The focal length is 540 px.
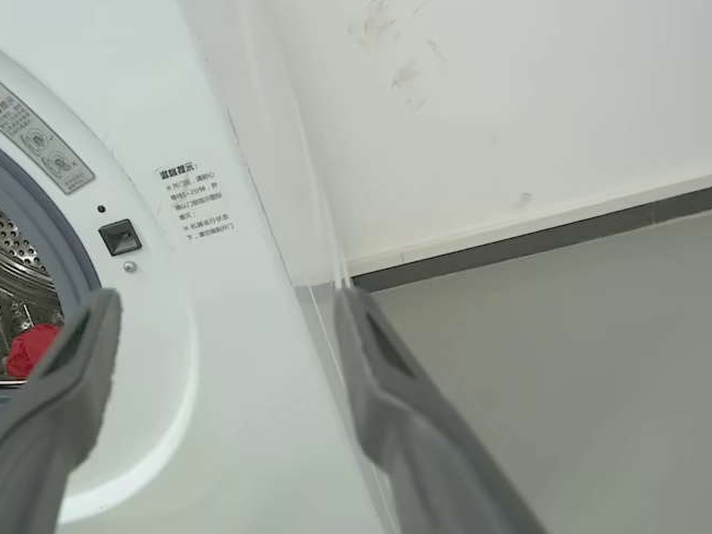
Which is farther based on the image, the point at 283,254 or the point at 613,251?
the point at 613,251

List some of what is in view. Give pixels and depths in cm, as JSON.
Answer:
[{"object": "scuffed white wall", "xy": [560, 50], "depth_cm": 87.7}]

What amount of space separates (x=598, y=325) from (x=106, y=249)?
0.736m

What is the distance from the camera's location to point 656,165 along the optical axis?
3.224 ft

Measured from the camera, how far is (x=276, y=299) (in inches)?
13.48

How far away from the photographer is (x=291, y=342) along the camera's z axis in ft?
1.187

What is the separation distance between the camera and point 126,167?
0.941 ft

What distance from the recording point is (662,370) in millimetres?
778

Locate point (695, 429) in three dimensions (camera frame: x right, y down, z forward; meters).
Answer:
(0.368, 0.181, 0.697)

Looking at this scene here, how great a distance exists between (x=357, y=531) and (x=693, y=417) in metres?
0.443

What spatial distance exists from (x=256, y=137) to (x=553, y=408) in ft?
1.903

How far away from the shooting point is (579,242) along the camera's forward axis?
1042 millimetres

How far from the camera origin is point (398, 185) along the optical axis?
95.4 centimetres

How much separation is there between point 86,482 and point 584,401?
60.4cm

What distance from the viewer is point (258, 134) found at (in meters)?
0.354

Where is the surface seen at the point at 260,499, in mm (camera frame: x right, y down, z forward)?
(-79, 195, 447)

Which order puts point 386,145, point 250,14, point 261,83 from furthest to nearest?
point 386,145, point 250,14, point 261,83
